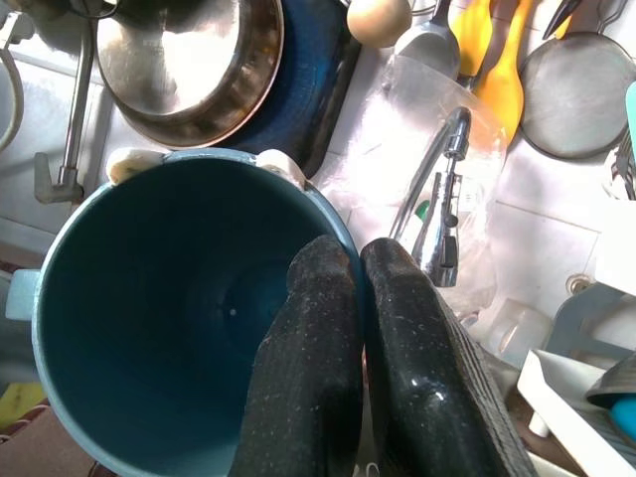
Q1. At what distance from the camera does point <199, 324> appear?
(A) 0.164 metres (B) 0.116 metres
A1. A

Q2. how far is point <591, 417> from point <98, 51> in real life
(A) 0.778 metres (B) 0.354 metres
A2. A

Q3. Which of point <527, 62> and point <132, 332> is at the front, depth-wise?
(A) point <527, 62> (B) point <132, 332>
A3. B

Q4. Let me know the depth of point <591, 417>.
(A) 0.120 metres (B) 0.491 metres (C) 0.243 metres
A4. B

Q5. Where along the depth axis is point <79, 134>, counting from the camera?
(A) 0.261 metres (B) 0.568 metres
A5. B

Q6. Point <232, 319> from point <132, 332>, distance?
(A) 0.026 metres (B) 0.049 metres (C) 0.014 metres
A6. B

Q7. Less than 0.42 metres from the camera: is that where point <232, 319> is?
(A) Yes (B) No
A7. A

